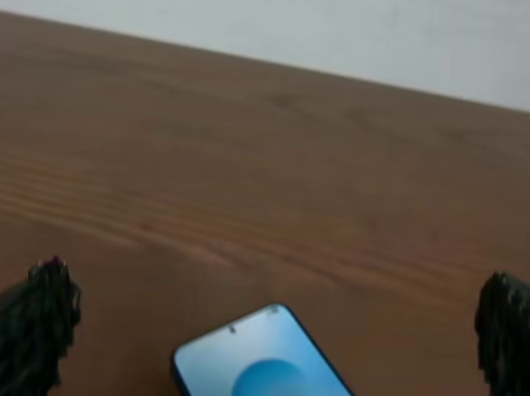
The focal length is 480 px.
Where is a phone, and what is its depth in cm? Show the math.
Location: (259, 358)
Endpoints: (177, 350), (318, 350)
Apparent size = 318 - 177 = 141 px
Real size ≈ 7.7 cm
Distance = focal length * real size / apparent size = 480 * 7.7 / 141 = 26.2 cm
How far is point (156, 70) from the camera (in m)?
0.554
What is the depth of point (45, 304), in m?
0.089
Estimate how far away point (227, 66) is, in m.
0.593
